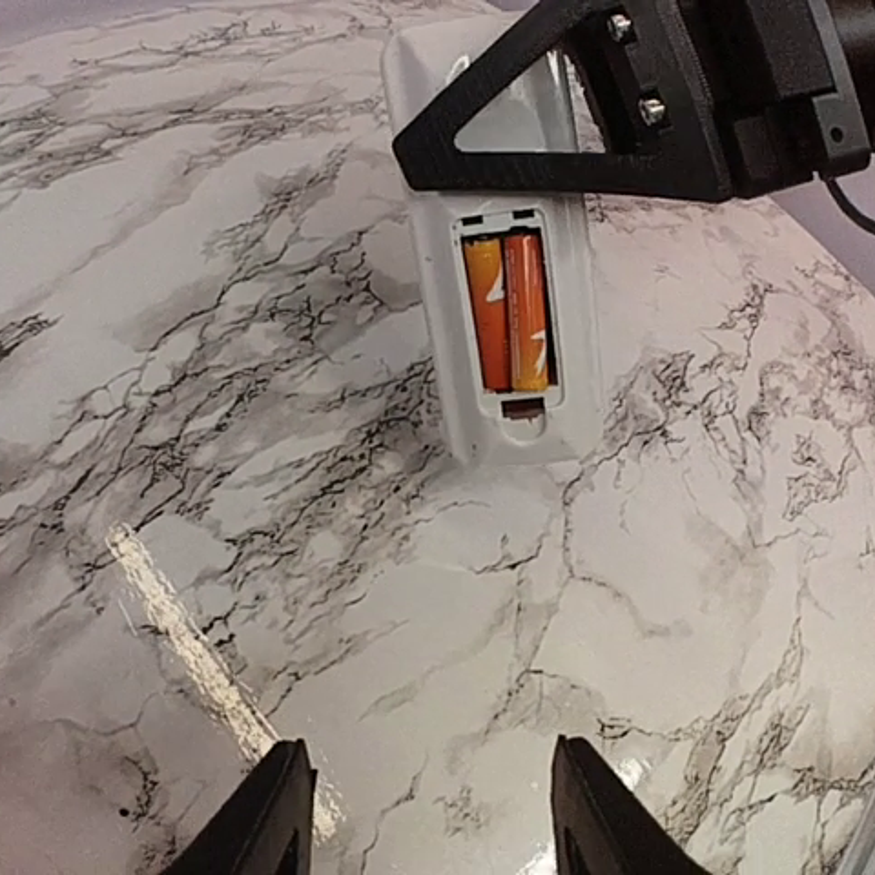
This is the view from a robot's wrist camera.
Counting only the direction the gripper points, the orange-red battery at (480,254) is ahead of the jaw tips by 10.4cm.
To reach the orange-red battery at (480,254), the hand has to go right.
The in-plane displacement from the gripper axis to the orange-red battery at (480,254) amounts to 1.3cm to the right and 7.0cm up.
